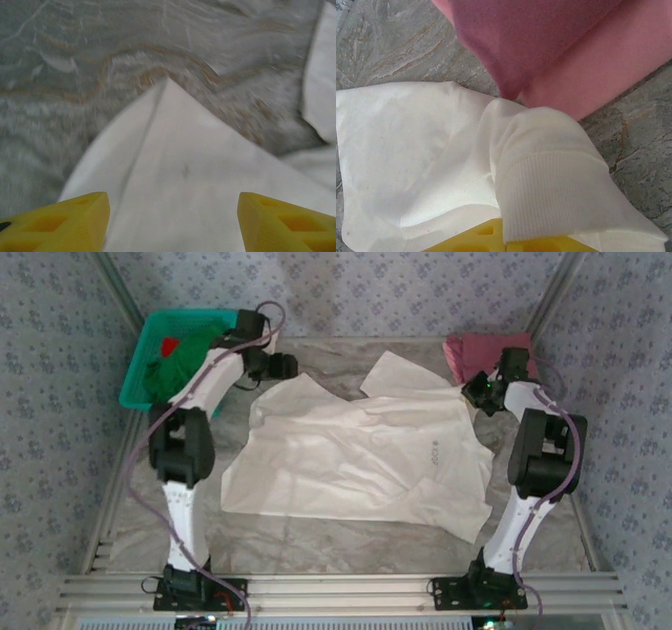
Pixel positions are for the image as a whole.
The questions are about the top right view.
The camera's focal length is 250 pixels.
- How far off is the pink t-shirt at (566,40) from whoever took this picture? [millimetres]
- 99 mm
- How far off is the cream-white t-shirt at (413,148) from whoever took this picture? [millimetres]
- 214 mm
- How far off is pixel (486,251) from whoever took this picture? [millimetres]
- 70 mm
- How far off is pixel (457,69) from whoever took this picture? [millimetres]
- 181 mm
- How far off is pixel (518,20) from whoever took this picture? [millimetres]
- 103 mm
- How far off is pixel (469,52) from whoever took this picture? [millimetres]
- 174 mm
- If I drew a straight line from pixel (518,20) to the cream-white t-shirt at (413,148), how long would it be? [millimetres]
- 152 mm
